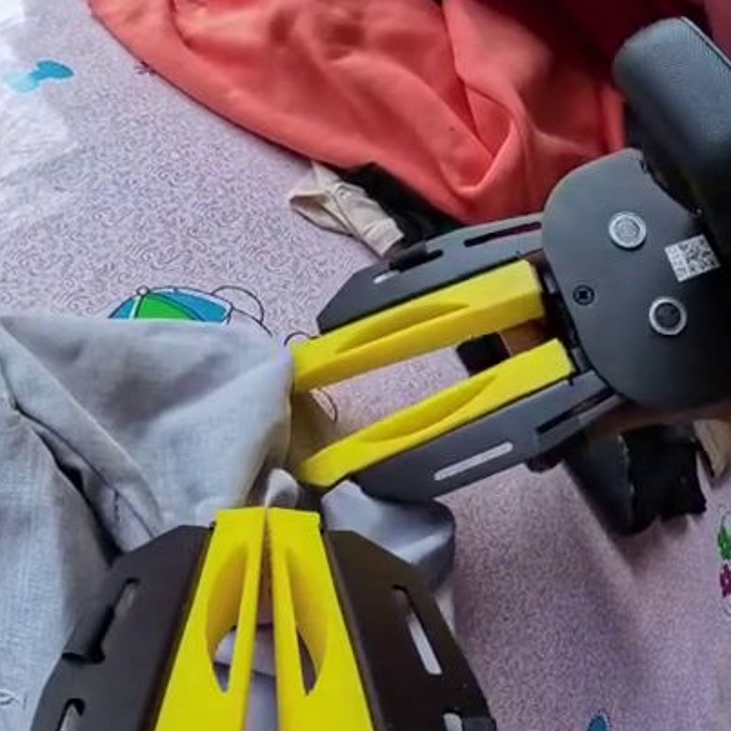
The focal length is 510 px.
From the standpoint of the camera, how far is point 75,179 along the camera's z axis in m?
0.277

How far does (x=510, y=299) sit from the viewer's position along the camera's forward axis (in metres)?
0.165

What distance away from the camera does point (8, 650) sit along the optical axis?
12.0 cm

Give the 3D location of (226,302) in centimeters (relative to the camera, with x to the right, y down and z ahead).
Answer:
(-7.5, -3.7, 28.1)

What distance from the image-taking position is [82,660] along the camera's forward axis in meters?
0.064

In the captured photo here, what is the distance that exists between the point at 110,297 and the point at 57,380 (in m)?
0.092

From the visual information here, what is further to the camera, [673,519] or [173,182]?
[673,519]

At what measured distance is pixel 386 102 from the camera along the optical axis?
34.8 cm

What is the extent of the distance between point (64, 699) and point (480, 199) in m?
0.351

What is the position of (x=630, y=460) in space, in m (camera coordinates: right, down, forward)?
(0.197, 0.057, 0.355)

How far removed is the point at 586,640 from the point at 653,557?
0.118 metres

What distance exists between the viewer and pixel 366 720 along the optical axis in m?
0.065

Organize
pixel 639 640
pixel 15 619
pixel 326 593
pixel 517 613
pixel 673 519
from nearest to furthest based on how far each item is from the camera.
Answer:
pixel 326 593 < pixel 15 619 < pixel 517 613 < pixel 639 640 < pixel 673 519

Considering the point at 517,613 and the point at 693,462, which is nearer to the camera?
the point at 517,613

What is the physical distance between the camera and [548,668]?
0.902ft

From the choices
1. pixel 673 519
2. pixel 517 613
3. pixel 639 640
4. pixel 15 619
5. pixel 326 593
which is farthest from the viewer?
pixel 673 519

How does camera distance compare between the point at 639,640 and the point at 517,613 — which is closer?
the point at 517,613

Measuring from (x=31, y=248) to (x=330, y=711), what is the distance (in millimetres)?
276

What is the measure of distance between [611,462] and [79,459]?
339 mm

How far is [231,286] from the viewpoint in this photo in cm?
28.7

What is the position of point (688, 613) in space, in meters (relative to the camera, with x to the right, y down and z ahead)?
(0.297, 0.187, 0.375)

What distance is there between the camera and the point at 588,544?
337 millimetres

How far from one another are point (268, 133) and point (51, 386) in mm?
262
